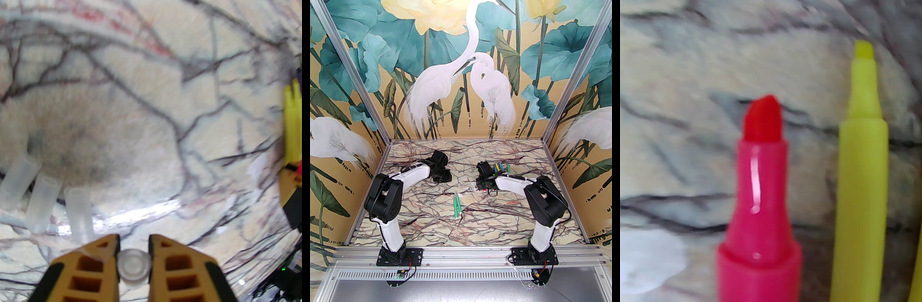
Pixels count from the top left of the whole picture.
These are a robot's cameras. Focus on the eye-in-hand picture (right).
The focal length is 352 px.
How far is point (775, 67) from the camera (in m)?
0.113
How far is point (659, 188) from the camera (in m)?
0.111
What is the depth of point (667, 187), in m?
0.111
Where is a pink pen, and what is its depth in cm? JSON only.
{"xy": [761, 207], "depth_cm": 5.4}
